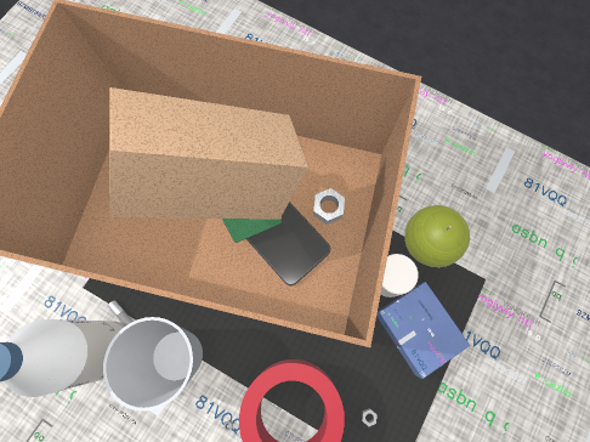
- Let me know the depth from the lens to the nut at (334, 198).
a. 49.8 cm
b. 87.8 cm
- a.
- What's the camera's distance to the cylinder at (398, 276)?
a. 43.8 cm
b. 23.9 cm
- a.
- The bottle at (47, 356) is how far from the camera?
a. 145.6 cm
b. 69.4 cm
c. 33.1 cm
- c.
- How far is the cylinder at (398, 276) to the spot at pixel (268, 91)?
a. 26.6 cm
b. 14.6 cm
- a.
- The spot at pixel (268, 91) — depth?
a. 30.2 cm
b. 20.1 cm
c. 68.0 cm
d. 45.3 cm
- d.
